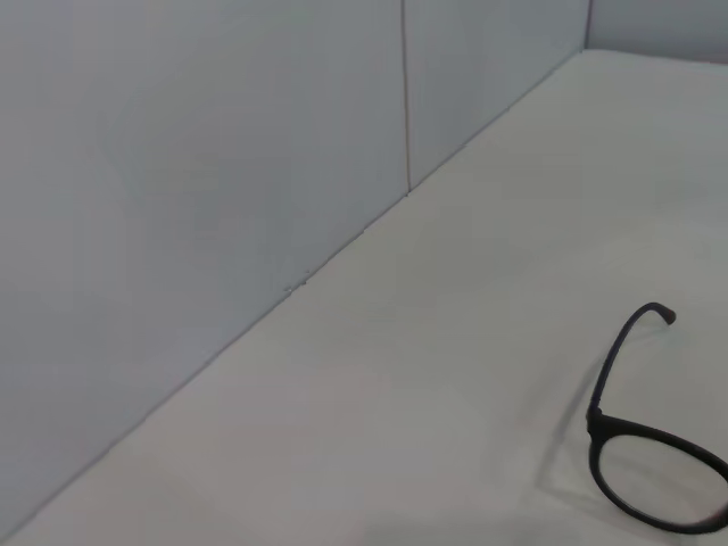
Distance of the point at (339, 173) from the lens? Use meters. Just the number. 0.477
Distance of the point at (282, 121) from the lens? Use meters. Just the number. 0.414
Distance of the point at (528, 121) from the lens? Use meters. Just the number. 0.655
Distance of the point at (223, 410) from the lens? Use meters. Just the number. 0.385
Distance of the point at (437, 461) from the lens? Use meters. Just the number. 0.346
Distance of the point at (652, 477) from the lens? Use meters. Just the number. 0.329
